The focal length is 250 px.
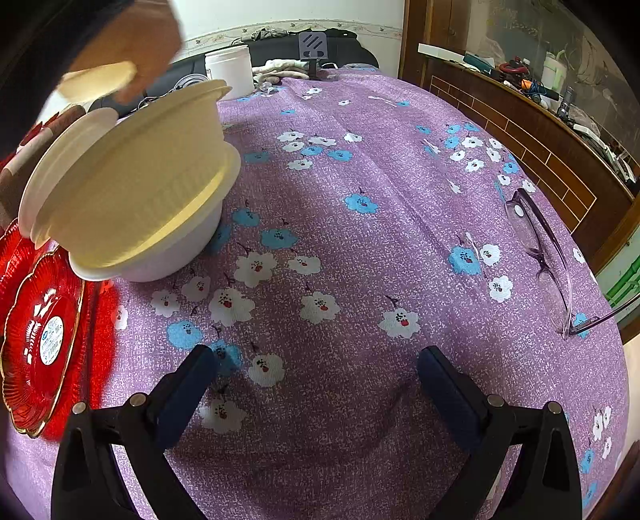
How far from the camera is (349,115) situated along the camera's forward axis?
12.08 inches

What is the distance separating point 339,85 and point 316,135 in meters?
0.259

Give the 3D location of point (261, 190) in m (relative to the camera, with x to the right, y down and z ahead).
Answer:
(-0.048, -0.074, 0.199)

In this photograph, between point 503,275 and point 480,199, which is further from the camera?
point 480,199

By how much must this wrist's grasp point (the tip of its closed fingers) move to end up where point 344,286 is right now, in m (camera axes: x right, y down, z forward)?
(0.016, -0.030, 0.020)

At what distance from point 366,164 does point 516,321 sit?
20.3 centimetres

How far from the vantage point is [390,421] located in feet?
0.336

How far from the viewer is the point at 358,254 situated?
0.536ft

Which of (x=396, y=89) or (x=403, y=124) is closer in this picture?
(x=403, y=124)

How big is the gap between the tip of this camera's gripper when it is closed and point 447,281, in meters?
0.099

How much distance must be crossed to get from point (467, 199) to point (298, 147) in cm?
19.2

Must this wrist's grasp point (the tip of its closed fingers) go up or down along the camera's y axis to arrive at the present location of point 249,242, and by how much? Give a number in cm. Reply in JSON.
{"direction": "up", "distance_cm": 6.0}

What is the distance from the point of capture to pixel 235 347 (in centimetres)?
12.4

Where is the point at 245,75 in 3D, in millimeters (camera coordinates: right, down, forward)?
(-138, -391, 343)

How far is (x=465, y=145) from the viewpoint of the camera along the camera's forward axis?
9.75 inches

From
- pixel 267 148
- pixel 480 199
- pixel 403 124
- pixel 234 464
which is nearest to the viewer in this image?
pixel 234 464

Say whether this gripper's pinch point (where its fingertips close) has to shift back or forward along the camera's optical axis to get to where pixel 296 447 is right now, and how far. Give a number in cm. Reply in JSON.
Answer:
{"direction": "back", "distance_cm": 3.3}

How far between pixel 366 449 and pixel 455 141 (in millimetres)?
350

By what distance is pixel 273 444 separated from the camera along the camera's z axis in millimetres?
96

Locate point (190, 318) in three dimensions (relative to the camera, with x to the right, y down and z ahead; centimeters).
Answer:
(-7.5, 2.6, 13.2)

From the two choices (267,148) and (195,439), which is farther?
(267,148)

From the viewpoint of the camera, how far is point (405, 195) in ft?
0.686

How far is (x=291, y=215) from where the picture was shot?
183 millimetres

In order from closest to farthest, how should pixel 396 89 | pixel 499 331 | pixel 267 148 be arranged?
pixel 499 331
pixel 267 148
pixel 396 89

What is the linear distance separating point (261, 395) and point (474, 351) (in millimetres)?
125

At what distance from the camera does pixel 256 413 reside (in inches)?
4.15

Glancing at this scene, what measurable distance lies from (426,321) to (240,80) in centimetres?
50.6
